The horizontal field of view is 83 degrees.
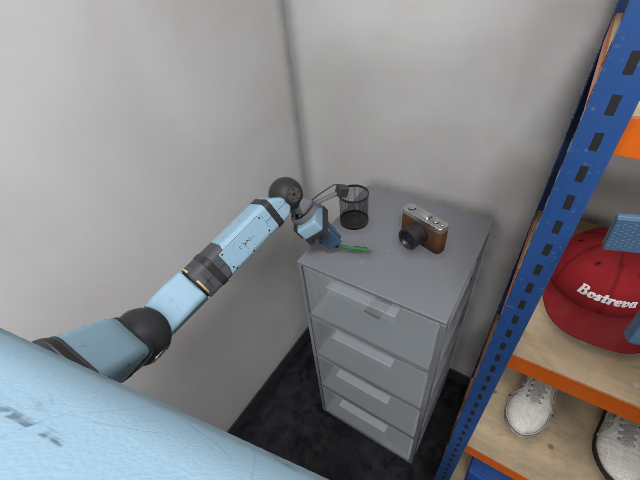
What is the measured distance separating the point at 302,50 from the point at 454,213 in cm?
62.7

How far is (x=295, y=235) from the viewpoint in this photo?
4.569ft

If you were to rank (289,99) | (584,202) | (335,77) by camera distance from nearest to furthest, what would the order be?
1. (584,202)
2. (335,77)
3. (289,99)

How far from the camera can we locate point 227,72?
88.3 centimetres

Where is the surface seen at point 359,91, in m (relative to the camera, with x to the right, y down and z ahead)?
(0.109, -0.408, 1.001)

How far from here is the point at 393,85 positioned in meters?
0.94

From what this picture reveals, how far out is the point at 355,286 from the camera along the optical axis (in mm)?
864

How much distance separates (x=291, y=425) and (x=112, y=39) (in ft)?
4.64

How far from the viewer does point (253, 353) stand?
1405mm

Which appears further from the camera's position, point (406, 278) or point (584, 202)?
point (406, 278)

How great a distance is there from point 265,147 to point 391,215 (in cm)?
42.4

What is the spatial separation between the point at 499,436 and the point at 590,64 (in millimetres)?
863

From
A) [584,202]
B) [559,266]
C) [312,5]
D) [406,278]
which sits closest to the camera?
[584,202]

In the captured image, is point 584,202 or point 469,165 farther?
point 469,165

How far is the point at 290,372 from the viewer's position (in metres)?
1.66

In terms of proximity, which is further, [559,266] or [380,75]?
[380,75]

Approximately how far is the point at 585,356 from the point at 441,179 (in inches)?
22.08

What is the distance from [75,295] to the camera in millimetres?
739

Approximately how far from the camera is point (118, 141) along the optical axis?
0.71m

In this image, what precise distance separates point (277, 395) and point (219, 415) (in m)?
0.31

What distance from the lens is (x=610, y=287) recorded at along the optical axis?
2.051 feet

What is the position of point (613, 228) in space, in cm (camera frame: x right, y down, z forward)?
(26.9, -1.1, 33.4)

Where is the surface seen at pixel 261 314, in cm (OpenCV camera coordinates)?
(-21.9, 27.9, 136.5)
